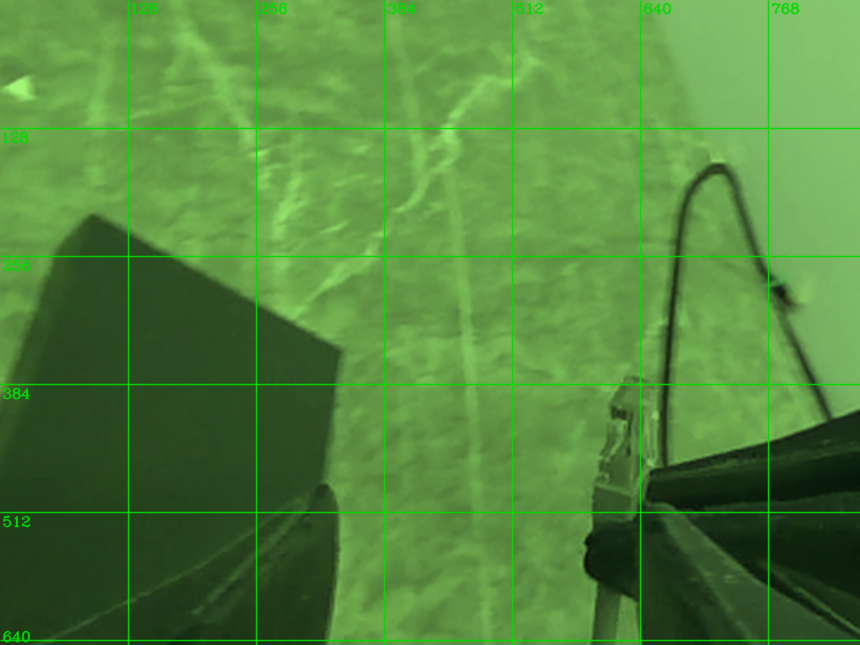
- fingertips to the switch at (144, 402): 17 centimeters
